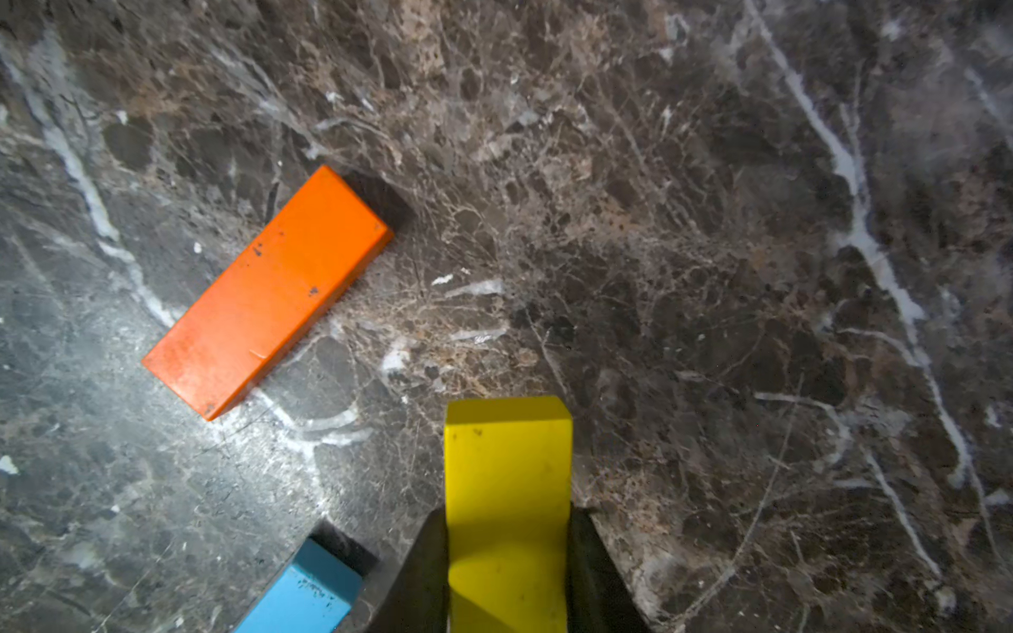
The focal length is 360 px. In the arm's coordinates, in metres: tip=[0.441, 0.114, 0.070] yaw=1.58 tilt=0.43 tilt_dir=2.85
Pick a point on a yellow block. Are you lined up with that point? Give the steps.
Yellow block: at (507, 466)
Spot straight below the gripper: (503, 527)
Error right in the image: about -0.002 m
Error up in the image: about 0.021 m
Image right, in the arm's axes = (cos(yaw), sin(yaw)) = (cos(1.58), sin(1.58)) = (-0.009, 1.000)
Image up, in the arm's axes = (-sin(yaw), cos(yaw)) = (-1.000, -0.009)
Move = error right * image right + error up * image up = -0.002 * (-0.009, 1.000) + 0.021 * (-1.000, -0.009) = (-0.021, -0.002) m
New position = tip + move = (0.441, 0.114) + (-0.021, -0.002) = (0.420, 0.112) m
Distance to move = sqrt((-0.021)^2 + (-0.002)^2) = 0.021 m
Lined up (within 0.02 m)? 0.021 >= 0.02, so no
